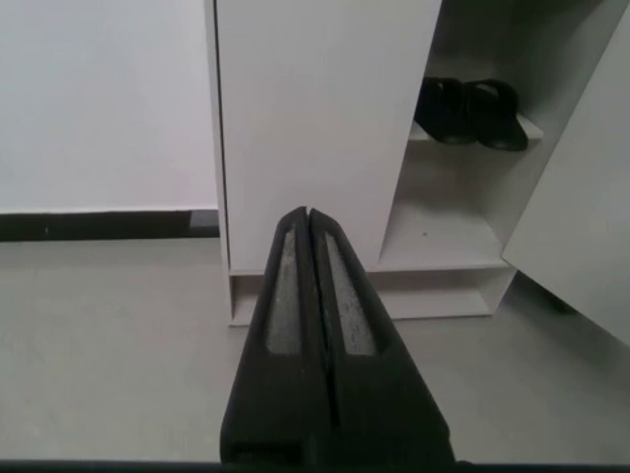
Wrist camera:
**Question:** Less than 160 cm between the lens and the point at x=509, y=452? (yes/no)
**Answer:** Yes.

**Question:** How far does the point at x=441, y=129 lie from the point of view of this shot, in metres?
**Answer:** 0.626 m.

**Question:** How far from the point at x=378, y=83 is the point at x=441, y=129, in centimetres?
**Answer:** 16.4 cm.

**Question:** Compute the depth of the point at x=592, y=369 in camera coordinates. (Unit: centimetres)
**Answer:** 78.2 cm.

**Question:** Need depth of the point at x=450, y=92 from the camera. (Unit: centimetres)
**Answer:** 69.4 cm.

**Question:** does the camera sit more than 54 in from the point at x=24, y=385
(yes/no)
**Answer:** No.

